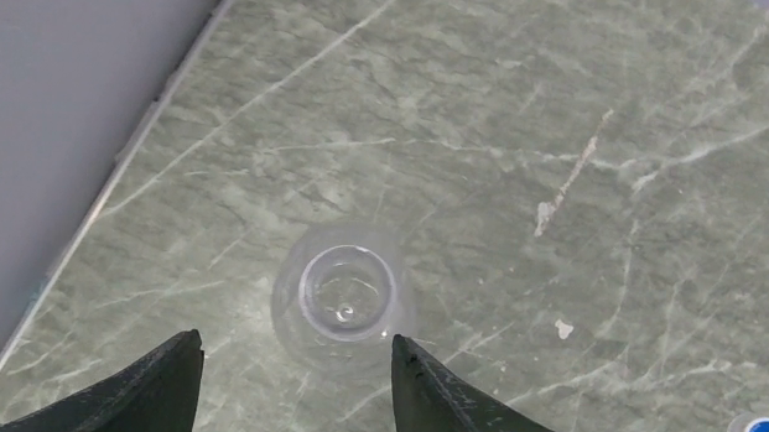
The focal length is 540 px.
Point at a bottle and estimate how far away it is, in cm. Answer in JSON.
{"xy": [343, 297], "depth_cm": 36.9}
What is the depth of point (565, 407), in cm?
35.0
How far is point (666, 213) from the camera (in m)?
0.360
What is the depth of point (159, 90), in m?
0.400
